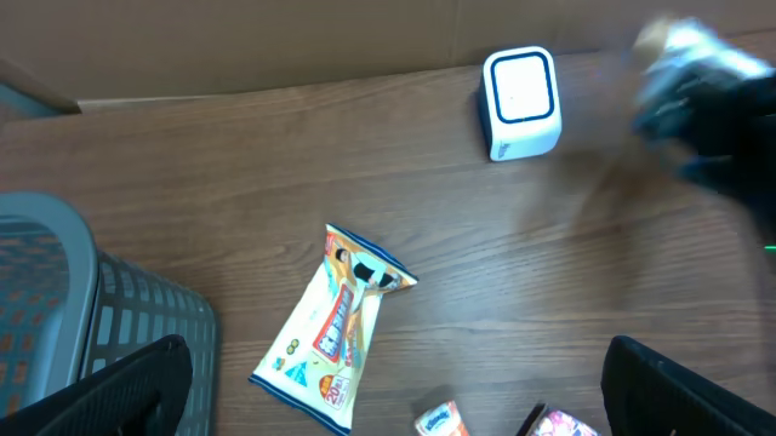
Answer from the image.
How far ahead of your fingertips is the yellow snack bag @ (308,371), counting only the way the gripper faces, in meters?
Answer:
about 0.265 meters
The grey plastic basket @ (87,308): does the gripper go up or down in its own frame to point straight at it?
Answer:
down
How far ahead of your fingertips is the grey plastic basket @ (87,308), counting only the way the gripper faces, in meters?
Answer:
about 0.126 meters
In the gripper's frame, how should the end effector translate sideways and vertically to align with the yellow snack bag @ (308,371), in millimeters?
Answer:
95 millimeters left; 292 millimeters down
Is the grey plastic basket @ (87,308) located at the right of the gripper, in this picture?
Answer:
no
